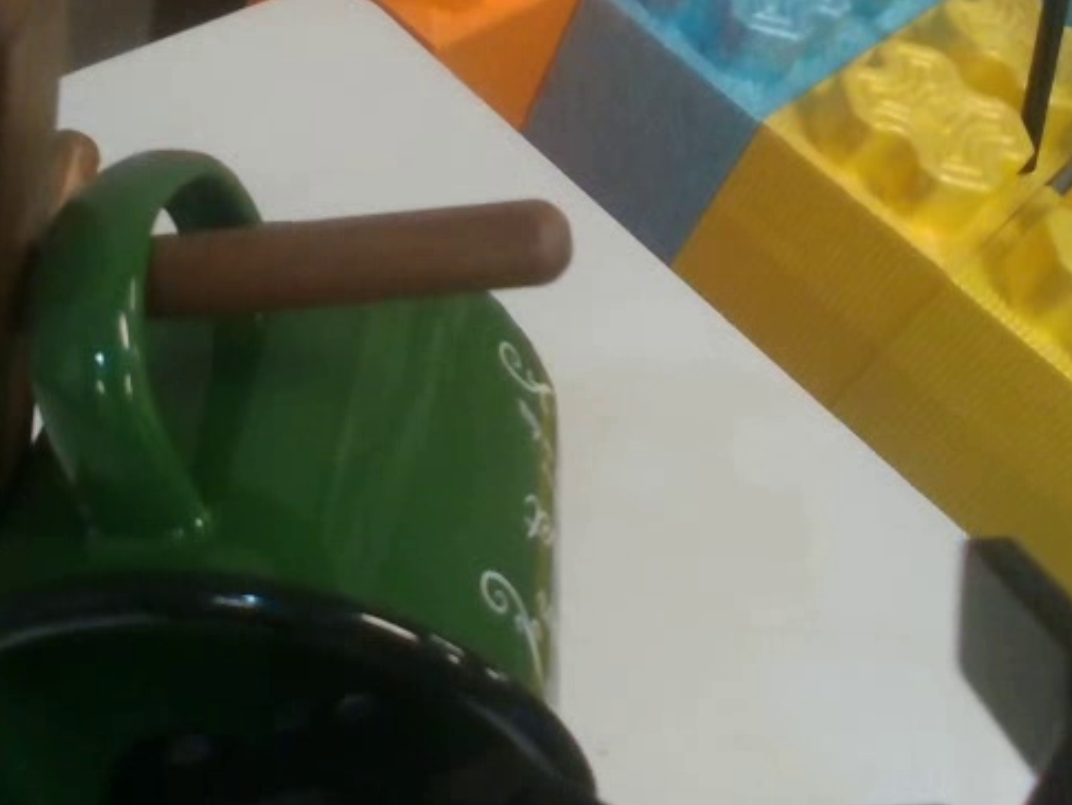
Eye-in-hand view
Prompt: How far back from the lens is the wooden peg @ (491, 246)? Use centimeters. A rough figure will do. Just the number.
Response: 14

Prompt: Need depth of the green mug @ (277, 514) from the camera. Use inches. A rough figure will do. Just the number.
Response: 6

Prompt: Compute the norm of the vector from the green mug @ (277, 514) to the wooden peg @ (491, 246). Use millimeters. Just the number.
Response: 43

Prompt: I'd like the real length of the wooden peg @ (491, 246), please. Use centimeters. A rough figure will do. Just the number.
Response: 5

